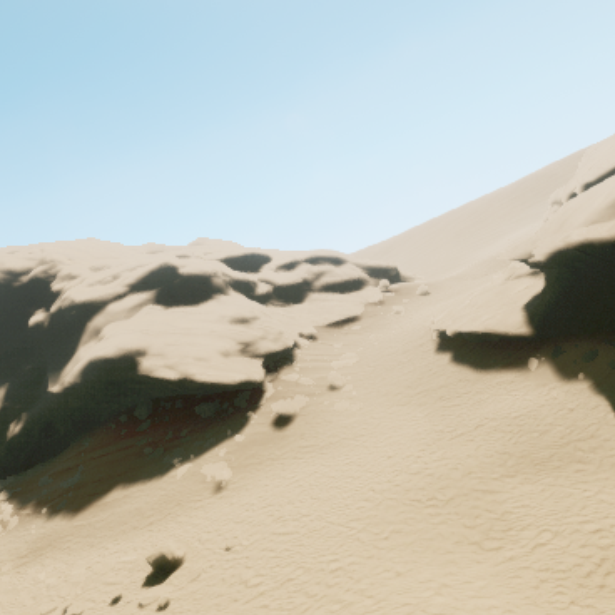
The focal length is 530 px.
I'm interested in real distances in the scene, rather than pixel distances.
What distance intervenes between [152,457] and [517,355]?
21.1 m

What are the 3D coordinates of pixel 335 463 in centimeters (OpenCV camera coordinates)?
(109, 687, 2593)

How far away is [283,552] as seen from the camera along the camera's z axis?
20.2m

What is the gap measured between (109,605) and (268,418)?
13249 millimetres

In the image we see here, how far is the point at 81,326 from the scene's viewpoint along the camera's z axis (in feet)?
139

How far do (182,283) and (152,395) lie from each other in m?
10.4

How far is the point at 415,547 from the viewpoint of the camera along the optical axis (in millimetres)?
18312

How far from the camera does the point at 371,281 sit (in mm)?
53372

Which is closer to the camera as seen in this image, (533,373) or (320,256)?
(533,373)

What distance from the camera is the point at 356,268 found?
54.0 meters

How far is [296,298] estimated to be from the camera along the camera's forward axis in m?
49.6

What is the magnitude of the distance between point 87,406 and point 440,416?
25.0 metres

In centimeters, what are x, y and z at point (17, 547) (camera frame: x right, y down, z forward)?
(-1572, 1266, 2984)

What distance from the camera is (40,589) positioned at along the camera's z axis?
2473cm

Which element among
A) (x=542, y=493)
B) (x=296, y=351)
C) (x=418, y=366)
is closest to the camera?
(x=542, y=493)

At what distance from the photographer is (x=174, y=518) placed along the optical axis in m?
26.5

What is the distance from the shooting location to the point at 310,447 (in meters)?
28.6

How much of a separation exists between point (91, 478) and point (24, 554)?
500 cm

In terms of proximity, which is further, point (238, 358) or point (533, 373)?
point (238, 358)

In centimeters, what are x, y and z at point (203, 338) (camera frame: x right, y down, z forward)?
(-742, 197, 3748)

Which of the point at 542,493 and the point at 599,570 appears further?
the point at 542,493

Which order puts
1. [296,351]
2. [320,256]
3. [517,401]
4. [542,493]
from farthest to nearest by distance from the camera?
[320,256] > [296,351] > [517,401] > [542,493]

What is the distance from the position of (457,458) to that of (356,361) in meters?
16.0
